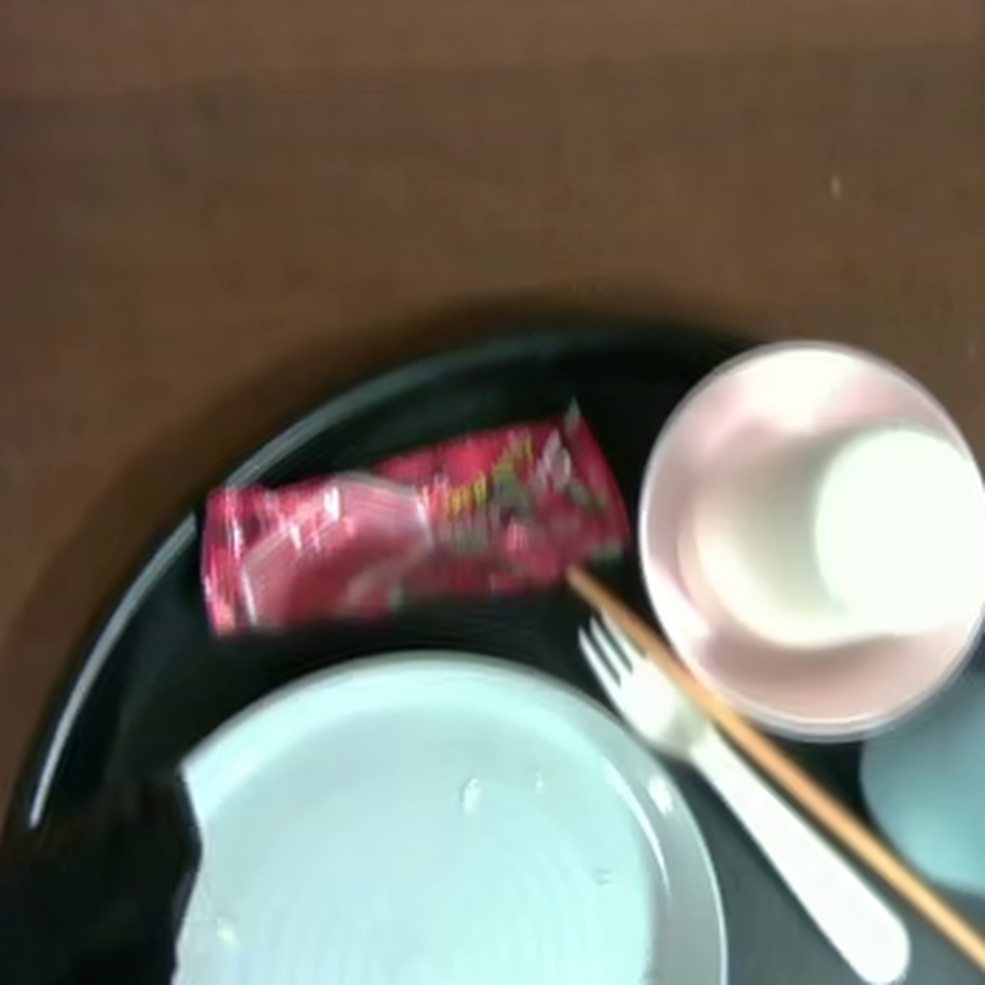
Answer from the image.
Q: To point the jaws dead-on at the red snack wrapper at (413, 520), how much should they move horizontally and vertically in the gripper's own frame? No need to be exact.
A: 67 millimeters to the left / 68 millimeters down.
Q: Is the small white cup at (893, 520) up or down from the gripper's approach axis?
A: Down.
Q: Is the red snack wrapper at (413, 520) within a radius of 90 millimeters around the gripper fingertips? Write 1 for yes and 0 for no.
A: 0
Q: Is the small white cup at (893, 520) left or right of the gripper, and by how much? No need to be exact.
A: 73 millimeters to the right.
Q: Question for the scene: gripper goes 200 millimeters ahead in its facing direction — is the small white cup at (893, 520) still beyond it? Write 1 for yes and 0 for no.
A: 0
